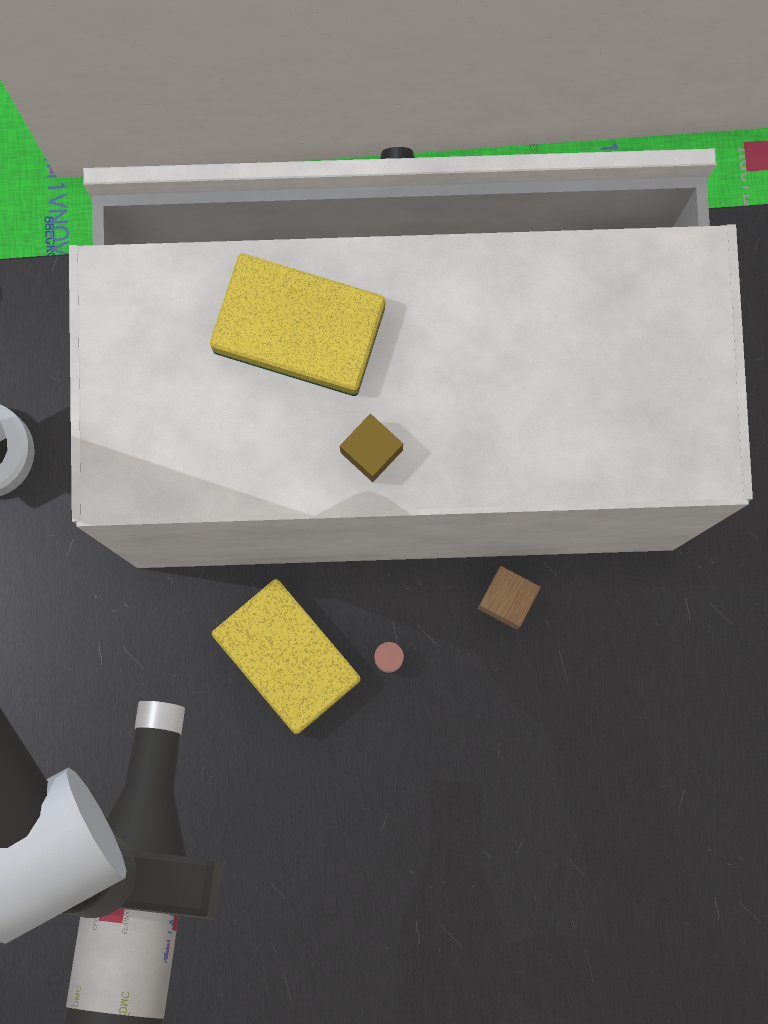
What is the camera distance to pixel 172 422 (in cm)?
119.4

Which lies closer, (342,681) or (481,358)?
(481,358)

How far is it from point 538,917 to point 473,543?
1.072 ft

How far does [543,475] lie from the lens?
119.0 centimetres

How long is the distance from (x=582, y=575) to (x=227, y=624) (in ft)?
1.00

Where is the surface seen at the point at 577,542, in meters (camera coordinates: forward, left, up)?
(1.399, -0.156, -0.025)

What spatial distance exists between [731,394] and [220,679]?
1.704ft

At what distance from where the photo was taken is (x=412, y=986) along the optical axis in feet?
4.74

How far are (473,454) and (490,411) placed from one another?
0.106ft

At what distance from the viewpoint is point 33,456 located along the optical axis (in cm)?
149.2

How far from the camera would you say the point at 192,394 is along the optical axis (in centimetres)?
119.6

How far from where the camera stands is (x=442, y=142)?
233.3cm

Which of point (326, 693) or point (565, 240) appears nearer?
point (565, 240)

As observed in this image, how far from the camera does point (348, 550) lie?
1.40 m

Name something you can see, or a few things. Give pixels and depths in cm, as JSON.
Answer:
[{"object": "sponge", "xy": [297, 324], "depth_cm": 117.7}]

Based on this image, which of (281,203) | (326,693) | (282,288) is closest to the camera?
(282,288)

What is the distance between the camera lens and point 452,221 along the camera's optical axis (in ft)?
4.32

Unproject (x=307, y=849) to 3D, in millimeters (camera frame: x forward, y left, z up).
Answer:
(1458, 64, -283)
